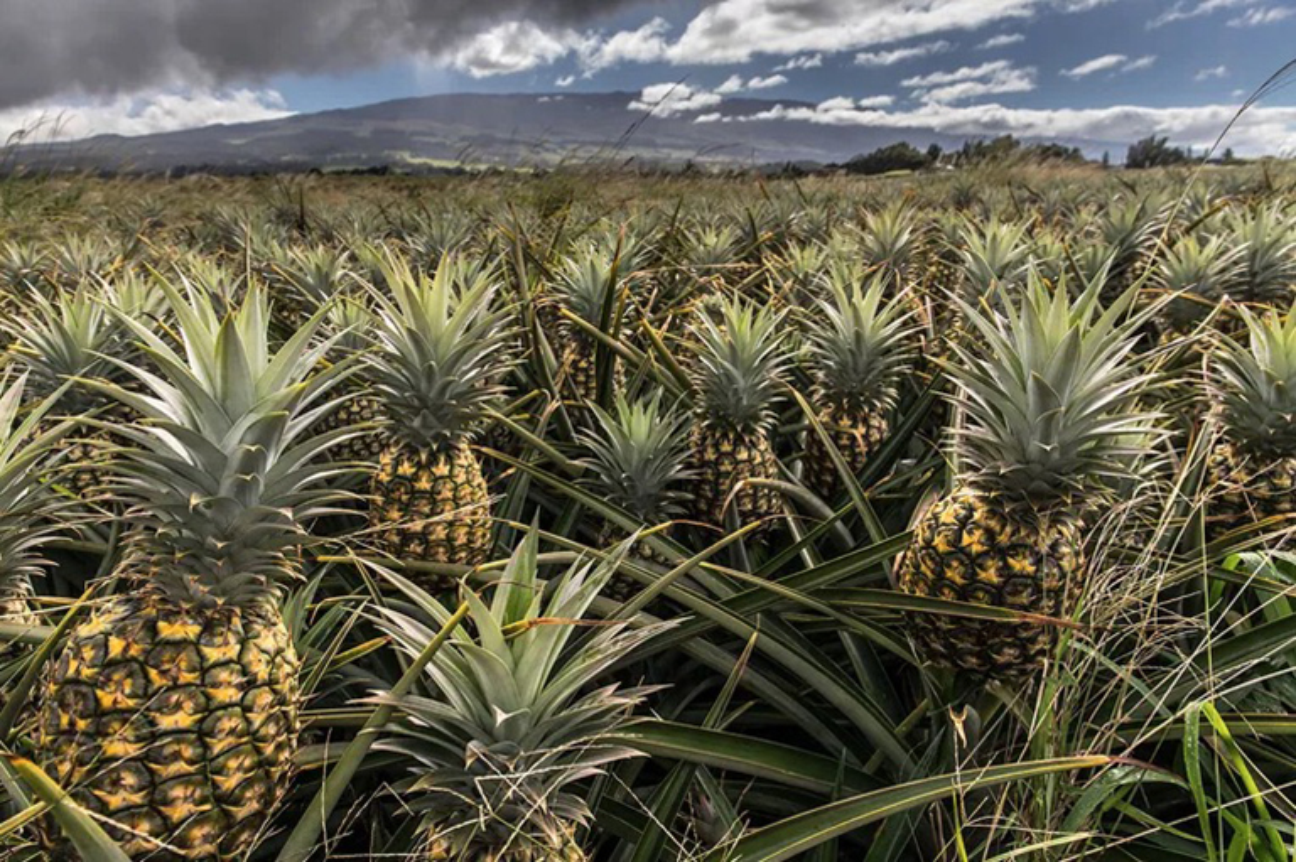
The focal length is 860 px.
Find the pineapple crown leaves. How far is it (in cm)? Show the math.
Pixel: (223, 446)
Endpoints: (216, 598), (253, 287)
Apparent size = √((253 - 216)² + (598 - 287)²) = 313 px
Real size ≈ 19.4 cm
Depth = focal length × real size / apparent size = 860 × 19.4 / 313 = 53.3 cm
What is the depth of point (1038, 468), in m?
0.664
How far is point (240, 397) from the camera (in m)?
0.539
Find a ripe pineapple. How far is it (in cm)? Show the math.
Pixel: (1026, 473)
Endpoints: (966, 668), (1084, 290)
Apparent size = √((1084 - 966)² + (668 - 290)²) = 396 px
Real size ≈ 30.8 cm
Depth = focal length × real size / apparent size = 860 × 30.8 / 396 = 66.9 cm
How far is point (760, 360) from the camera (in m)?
0.954
